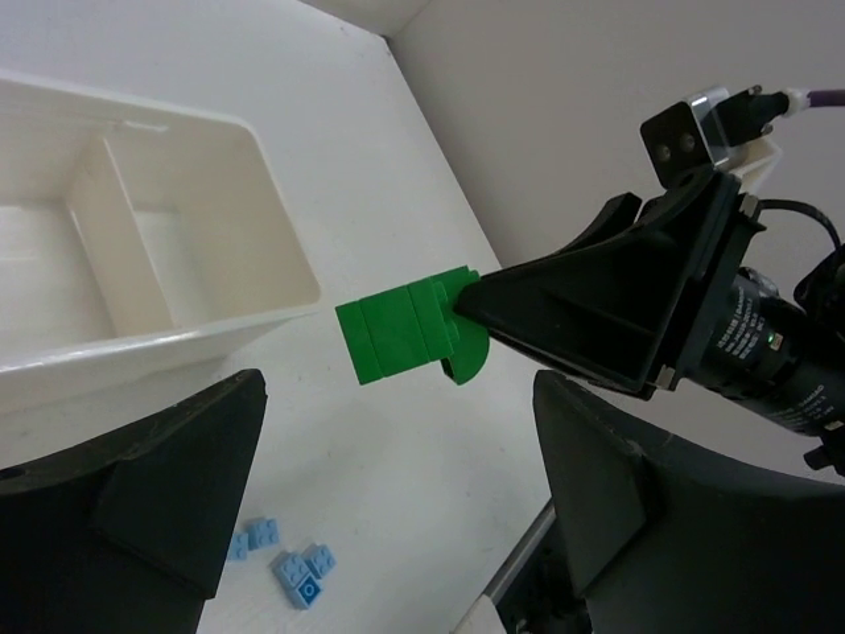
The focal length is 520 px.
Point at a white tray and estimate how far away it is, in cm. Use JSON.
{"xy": [145, 197], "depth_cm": 35.4}
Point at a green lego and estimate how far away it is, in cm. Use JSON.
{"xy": [400, 329], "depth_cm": 19.7}
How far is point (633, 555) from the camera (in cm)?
8.3
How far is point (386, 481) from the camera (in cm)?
42.9
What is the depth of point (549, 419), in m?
0.13
